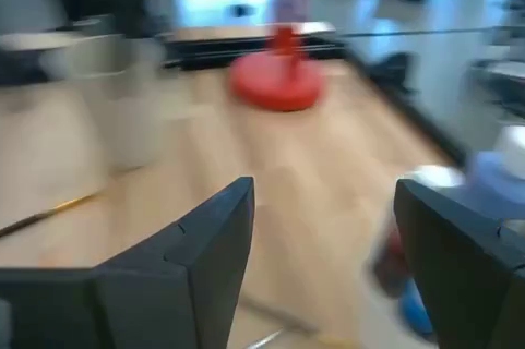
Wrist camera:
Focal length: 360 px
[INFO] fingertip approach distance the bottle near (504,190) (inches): 3.8
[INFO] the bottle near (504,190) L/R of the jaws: right
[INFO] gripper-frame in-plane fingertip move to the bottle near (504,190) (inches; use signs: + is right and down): 4.5, 1.5
